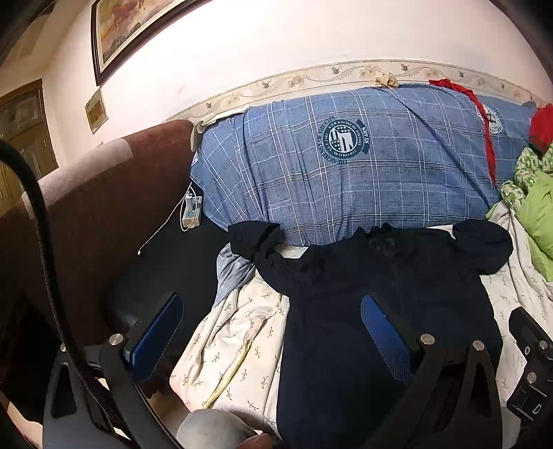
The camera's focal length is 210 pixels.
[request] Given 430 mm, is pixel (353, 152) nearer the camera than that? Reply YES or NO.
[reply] NO
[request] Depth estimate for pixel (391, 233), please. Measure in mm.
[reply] Approximately 549 mm.
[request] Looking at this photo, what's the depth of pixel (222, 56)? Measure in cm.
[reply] Roughly 73.5 cm from the viewpoint.
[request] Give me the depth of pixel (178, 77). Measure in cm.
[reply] Close to 82.8 cm.
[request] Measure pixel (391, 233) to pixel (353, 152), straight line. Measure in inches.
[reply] I get 10.2 in.
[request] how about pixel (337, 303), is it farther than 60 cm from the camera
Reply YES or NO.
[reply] NO
